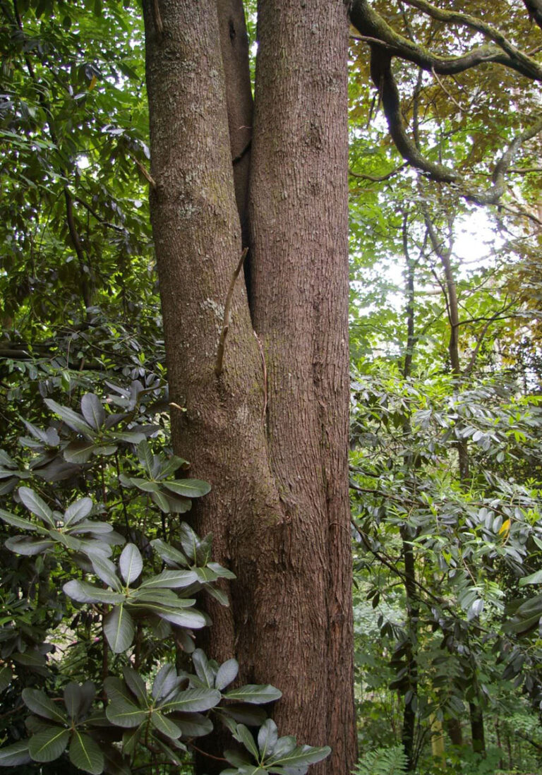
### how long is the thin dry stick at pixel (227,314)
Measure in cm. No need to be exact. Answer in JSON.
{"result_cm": 31}

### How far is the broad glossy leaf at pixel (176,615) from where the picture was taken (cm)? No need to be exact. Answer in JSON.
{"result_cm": 134}

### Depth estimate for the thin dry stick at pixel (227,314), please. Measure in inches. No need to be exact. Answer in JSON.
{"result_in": 64}

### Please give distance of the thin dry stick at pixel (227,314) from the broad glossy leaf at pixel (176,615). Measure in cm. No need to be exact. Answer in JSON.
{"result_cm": 68}

